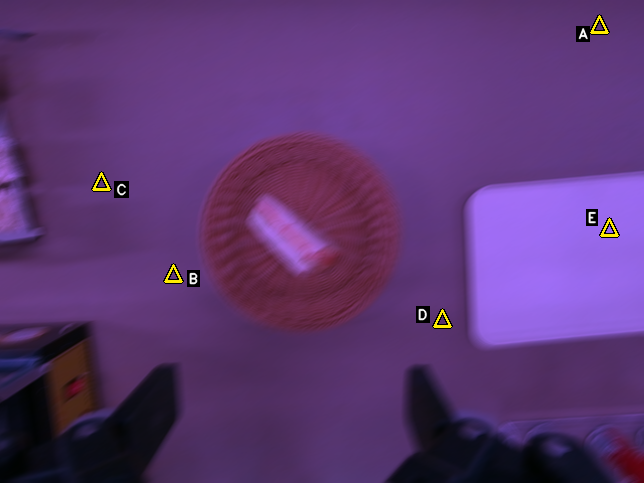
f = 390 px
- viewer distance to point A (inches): 23
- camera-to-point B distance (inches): 25
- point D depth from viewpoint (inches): 26
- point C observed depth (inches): 24
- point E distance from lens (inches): 25
